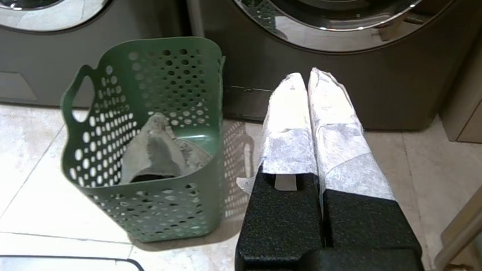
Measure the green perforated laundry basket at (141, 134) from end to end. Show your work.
Actual size ≈ 44.7 cm
Opposite edges: (140, 240), (143, 40)
Size in pixels = sqrt((143 - 140)^2 + (240 - 40)^2) = 200 px
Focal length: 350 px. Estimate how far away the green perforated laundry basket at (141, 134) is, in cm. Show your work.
Depth = focal length * actual size / size in pixels = 350 * 44.7 / 200 = 78.2 cm
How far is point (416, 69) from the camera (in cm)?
84.0
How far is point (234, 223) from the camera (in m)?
0.81
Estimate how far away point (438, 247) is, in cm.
78.9
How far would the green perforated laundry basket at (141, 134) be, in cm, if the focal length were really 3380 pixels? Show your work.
Depth = focal length * actual size / size in pixels = 3380 * 44.7 / 200 = 755.4 cm
